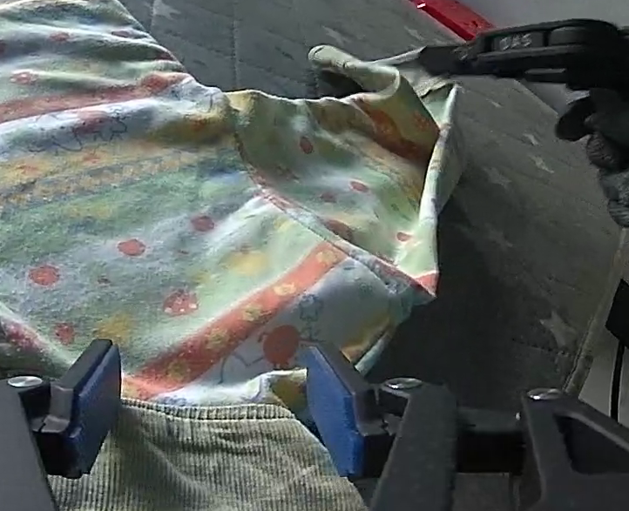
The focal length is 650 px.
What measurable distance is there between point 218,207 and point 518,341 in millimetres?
152

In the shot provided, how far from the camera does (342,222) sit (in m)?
0.278

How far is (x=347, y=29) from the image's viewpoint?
0.480m

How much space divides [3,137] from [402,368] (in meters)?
0.173

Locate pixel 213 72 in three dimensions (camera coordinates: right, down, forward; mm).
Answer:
(-52, -97, 331)

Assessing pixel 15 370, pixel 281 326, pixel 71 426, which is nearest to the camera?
pixel 71 426

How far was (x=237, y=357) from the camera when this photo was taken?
0.198 meters

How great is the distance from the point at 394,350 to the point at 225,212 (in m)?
0.084

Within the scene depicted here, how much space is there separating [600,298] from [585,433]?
0.303 m

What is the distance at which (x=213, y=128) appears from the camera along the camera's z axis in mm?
271

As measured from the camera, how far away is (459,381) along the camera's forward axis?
0.824ft

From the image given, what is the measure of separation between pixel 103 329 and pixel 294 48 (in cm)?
27.4

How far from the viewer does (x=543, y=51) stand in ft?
1.052

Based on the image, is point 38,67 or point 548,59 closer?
point 38,67

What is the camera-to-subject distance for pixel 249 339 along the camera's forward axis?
0.669 feet

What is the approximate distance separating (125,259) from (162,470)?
0.078 m

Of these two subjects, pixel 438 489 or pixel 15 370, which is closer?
pixel 438 489

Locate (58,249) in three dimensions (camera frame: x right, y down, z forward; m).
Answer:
(-0.081, -0.001, 0.195)

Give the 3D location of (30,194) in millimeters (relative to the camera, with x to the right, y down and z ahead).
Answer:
(-96, -20, 204)

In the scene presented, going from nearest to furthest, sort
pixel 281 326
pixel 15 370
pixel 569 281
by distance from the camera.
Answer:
pixel 15 370 → pixel 281 326 → pixel 569 281

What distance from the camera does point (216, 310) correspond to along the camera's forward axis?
20.8 cm

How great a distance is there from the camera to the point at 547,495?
69mm
